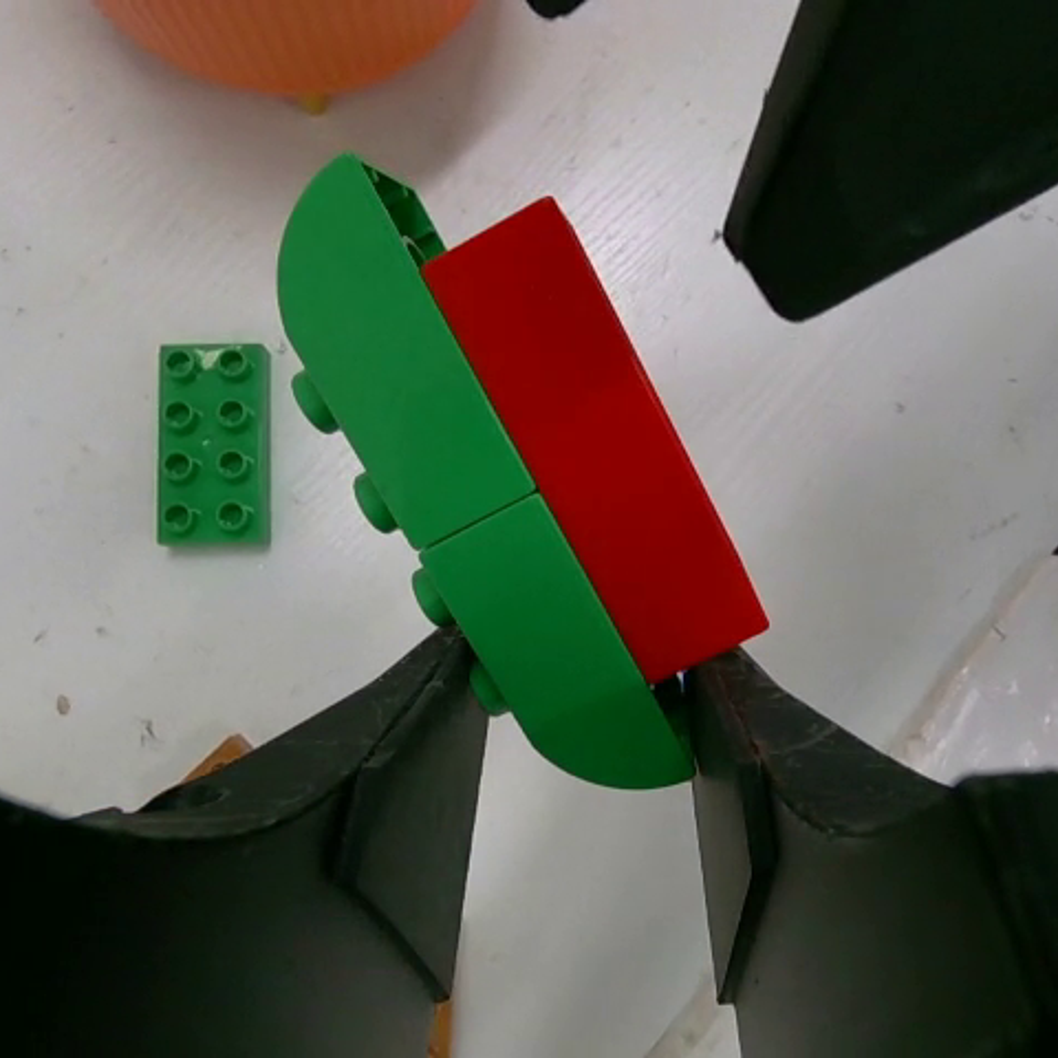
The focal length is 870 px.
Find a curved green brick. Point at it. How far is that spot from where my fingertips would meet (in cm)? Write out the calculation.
Where the fingertips would meet: at (582, 635), depth ≈ 14.9 cm
Curved green brick: at (386, 375), depth ≈ 11.0 cm
Ahead = object depth − fingertip depth = 11.0 − 14.9 = -3.9 cm
Right of the fingertips ≈ -2.3 cm
Down from the fingertips ≈ -3.7 cm
Straight-line distance = √(ahead² + right² + down²) = √((-3.9)² + (-2.3)² + (-3.7)²) = 5.8 cm
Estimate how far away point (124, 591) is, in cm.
26.7
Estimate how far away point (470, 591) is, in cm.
11.8
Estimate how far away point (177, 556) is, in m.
0.270
